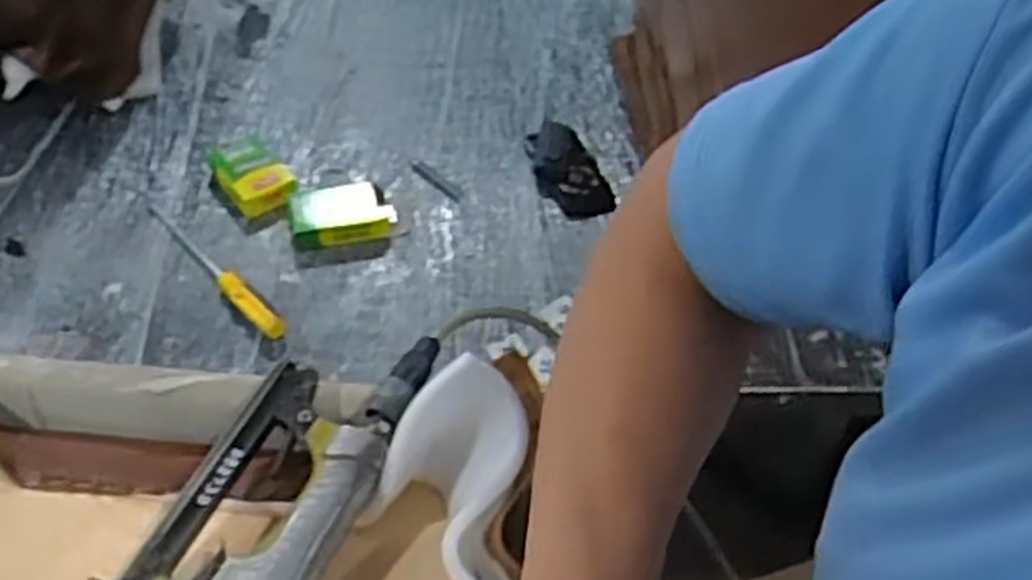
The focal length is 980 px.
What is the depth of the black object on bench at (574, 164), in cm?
140.5
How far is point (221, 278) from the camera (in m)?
1.212
